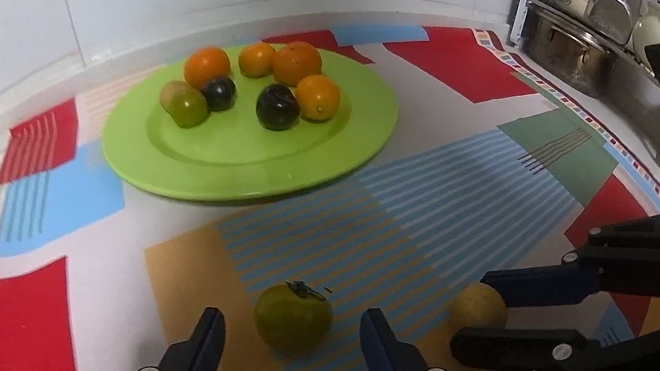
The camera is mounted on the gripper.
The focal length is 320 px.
(1) How wide is the green tomato seen at (294, 318), so I know how far to open the claw in mm?
Solution: 28
(2) How far away does the green tomato seen at (294, 318) sit from the point where this was shot in mm?
Solution: 109
(3) What's the range from the camera to the green plate seen at (224, 159) in mm?
Solution: 191
